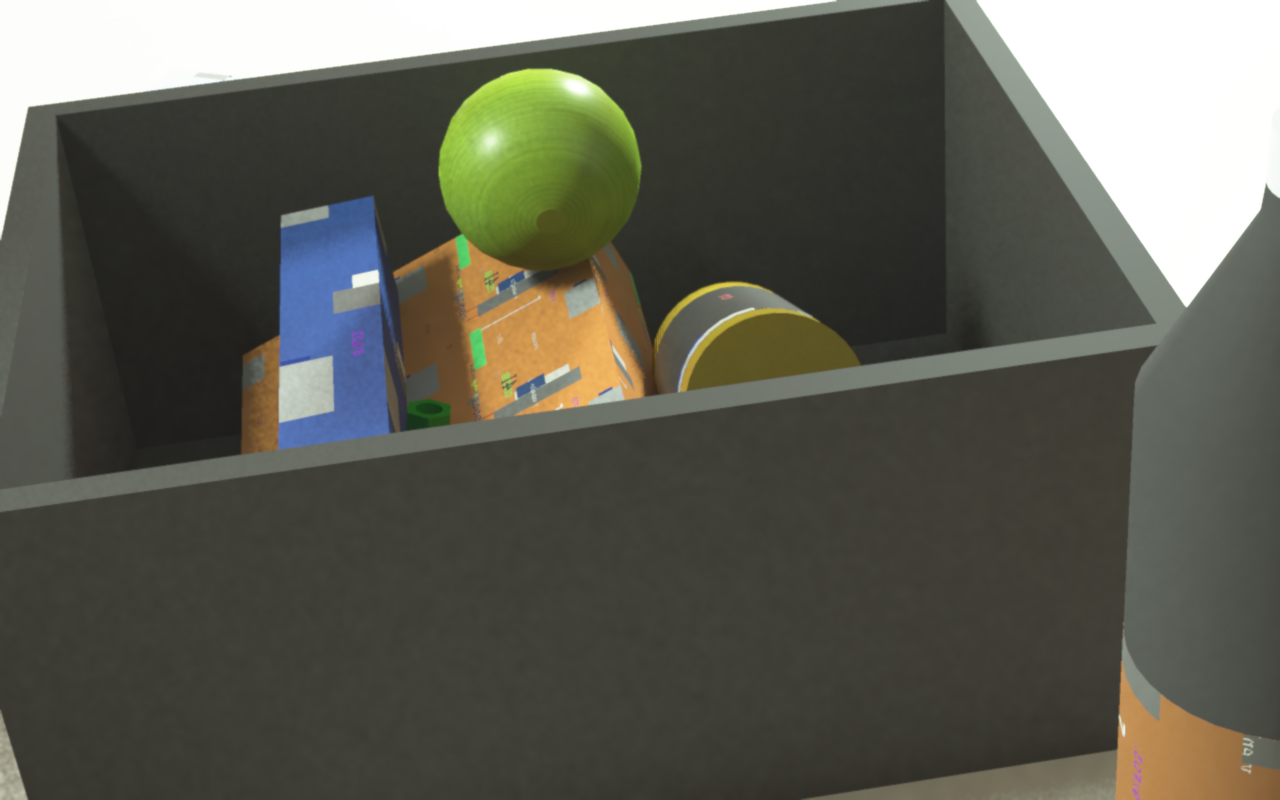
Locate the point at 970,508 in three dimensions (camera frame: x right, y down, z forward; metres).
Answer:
(0.109, 0.036, 0.749)

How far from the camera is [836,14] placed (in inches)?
37.90

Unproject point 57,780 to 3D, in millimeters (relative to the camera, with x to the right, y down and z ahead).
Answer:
(-194, 127, 757)

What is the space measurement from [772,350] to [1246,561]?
0.24 metres

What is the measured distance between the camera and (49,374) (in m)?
0.84

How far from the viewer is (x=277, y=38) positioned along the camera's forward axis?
4.638 feet

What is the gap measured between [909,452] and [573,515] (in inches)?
4.34

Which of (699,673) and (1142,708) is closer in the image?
(1142,708)

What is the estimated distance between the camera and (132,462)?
101.1cm

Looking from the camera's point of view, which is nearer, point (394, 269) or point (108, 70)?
point (394, 269)

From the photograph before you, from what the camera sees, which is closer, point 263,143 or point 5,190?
point 263,143

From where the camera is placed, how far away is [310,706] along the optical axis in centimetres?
75.5

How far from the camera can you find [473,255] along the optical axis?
95.2cm

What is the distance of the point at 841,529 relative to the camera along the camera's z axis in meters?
0.75

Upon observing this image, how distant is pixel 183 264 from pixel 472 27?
46.4cm

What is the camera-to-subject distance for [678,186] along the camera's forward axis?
1.00 meters

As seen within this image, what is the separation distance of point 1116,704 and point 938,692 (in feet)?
0.22
